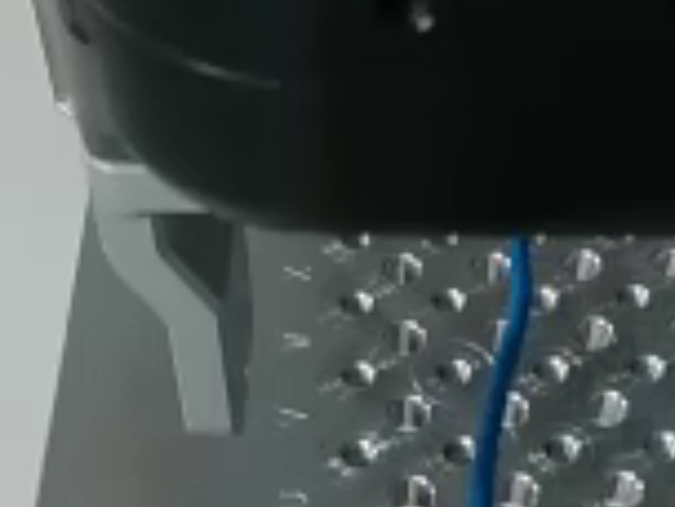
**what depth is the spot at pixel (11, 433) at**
10.8 in

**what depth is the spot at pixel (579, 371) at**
10.9 in

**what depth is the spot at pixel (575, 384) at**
10.7 in

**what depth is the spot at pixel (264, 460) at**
10.3 in

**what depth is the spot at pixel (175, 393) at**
10.8 in

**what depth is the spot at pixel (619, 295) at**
11.4 in

